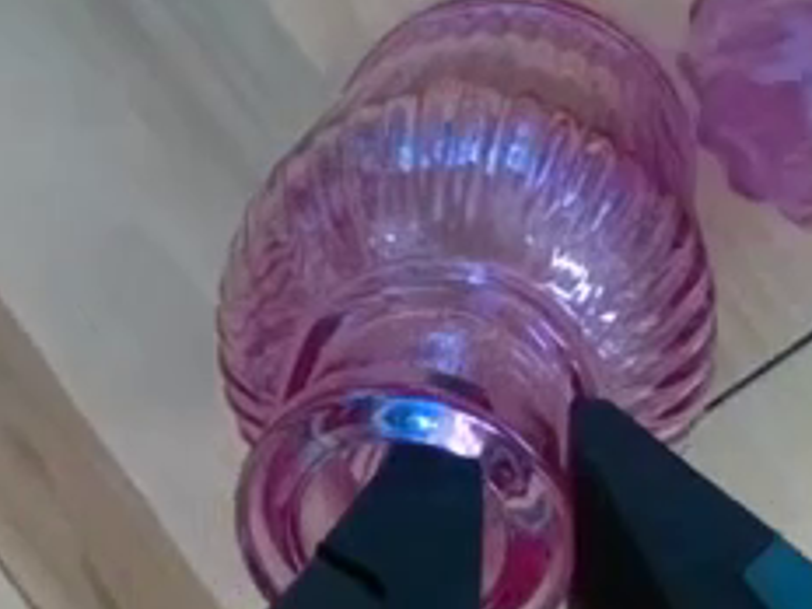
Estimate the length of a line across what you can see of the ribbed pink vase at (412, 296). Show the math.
Physical size ≈ 5.4 cm
Edges: (235, 248), (705, 377)
Size in the image = √((705 − 235)² + (377 − 248)²) = 487 px
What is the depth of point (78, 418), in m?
0.29
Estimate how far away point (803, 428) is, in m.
0.27
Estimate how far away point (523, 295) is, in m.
0.11
